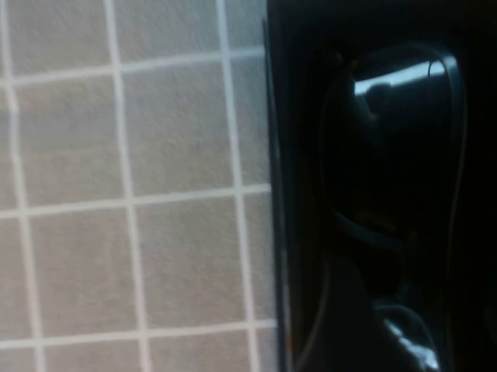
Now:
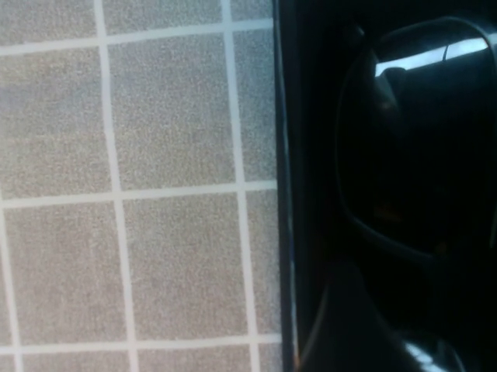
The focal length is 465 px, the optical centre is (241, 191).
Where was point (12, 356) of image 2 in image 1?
[34, 347]
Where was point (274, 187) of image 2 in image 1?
[268, 190]
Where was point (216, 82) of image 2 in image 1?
[215, 102]
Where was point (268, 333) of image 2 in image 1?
[264, 319]
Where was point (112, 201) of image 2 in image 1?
[125, 206]
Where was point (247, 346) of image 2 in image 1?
[245, 330]
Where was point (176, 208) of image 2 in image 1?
[182, 210]
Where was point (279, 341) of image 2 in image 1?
[274, 325]
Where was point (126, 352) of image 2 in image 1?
[137, 340]
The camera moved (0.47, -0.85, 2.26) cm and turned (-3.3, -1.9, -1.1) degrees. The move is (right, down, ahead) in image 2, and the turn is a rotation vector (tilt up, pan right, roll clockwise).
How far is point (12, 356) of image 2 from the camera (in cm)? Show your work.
Same point in image 1: (34, 347)
Lens distortion: small
With the camera's turn undone = (34, 347) rotated by (3.3, 1.9, 1.1) degrees = (53, 312)
Parallax in y = 312 - 356 = -44 px
Pixels from centre = 312 - 191 = 121 px
Depth = (focal length * move down - pixels from centre * move ahead) / parallax = (465 * (-0.85) - 121 * 2.26) / (-44) = (-395.25 - 273.46) / (-44) = -668.71 / (-44) = 15.2 cm
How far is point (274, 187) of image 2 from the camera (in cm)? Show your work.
Same point in image 1: (268, 190)
Lens distortion: small
With the camera's turn undone = (268, 190) rotated by (3.3, 1.9, 1.1) degrees = (284, 164)
Parallax in y = 164 - 187 = -23 px
Pixels from centre = 164 - 191 = -27 px
Depth = (focal length * move down - pixels from centre * move ahead) / parallax = (465 * (-0.85) - (-27) * 2.26) / (-23) = (-395.25 - (-61.02)) / (-23) = -334.23 / (-23) = 14.5 cm
